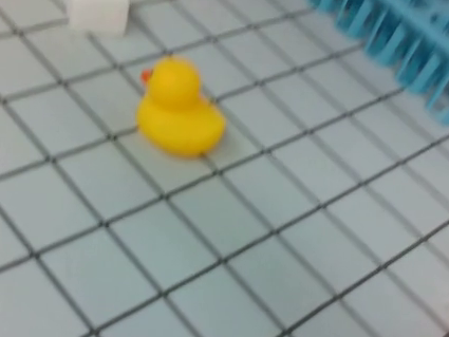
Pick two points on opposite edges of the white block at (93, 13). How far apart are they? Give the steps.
Physical size ≈ 3.7 cm
Edge pixels: (67, 13), (128, 13)
Apparent size = 128 − 67 = 61 px
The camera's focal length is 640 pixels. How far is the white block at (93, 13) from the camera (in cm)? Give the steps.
Distance = focal length × physical size ÷ apparent size = 640 × 3.7 ÷ 61 = 38.8 cm
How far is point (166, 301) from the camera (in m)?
0.297
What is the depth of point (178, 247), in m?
0.317
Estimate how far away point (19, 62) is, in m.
0.365
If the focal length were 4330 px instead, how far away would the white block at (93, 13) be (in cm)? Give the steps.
Distance = focal length × physical size ÷ apparent size = 4330 × 3.7 ÷ 61 = 262.6 cm
